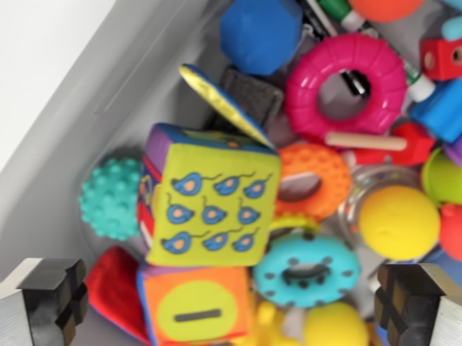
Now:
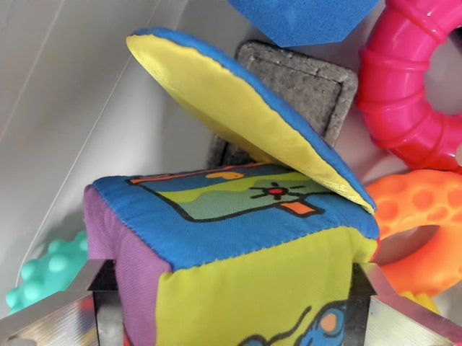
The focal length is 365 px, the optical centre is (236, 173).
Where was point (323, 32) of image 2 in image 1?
[262, 69]
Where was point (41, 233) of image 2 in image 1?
[101, 155]
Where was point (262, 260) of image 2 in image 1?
[220, 152]
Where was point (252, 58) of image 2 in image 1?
[232, 77]
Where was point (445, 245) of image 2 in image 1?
[323, 190]
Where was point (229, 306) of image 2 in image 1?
[206, 164]
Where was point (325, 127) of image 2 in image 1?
[266, 117]
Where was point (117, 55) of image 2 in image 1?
[162, 64]
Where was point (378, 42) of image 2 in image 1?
[293, 77]
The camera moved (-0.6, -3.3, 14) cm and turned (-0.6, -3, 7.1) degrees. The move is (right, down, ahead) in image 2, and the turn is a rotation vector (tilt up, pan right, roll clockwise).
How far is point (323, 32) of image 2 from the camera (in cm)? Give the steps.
In image 1: (262, 69)
Lens distortion: small
Corrected for the turn = (262, 69) rotated by (0.6, 3, -7.1) degrees = (268, 61)
Shift in x = 268 - 323 = -55 px
Pixels from centre = 268 - 236 = 32 px
Depth = (focal length * move right - pixels from centre * move ahead) / shift = (365 * (-0.6) - 32 * 14) / (-55) = (-219 - 448) / (-55) = -667 / (-55) = 12.1 cm
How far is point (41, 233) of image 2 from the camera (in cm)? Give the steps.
In image 1: (101, 155)
Lens distortion: small
Corrected for the turn = (101, 155) rotated by (0.6, 3, -7.1) degrees = (121, 167)
Shift in x = 121 - 41 = 80 px
Pixels from centre = 121 - 236 = -115 px
Depth = (focal length * move right - pixels from centre * move ahead) / shift = (365 * (-0.6) - (-115) * 14) / 80 = (-219 - (-1610)) / 80 = 1391 / 80 = 17.4 cm
